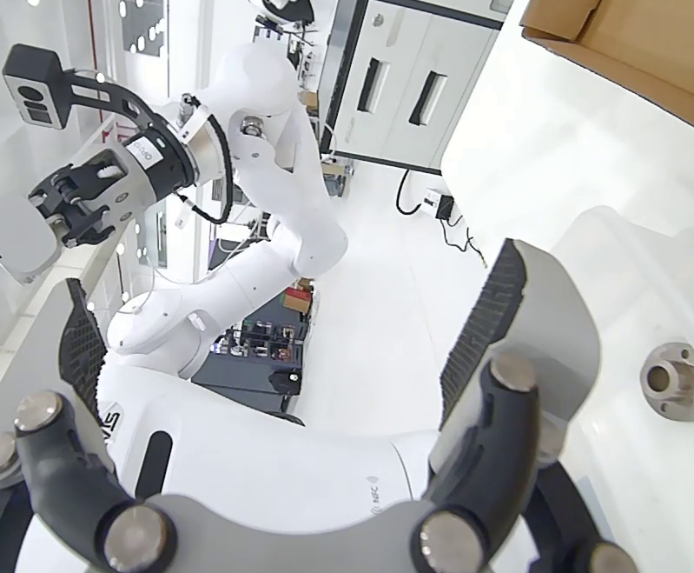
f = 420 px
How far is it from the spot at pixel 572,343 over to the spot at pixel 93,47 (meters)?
Around 7.77 m, point to point.
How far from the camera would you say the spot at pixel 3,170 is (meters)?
The camera is 4.55 m from the spot at pixel 3,170.
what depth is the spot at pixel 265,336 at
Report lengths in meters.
Roughly 5.64 m.
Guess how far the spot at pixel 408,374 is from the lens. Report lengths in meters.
Looks like 2.82 m.
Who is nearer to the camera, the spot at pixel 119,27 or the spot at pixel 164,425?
The spot at pixel 164,425 is in front.
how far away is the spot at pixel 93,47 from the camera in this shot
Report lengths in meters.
The depth is 5.69 m.
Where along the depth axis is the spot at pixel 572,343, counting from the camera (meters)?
Close to 0.08 m.
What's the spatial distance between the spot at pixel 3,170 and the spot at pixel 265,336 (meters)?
They're about 3.88 m apart.
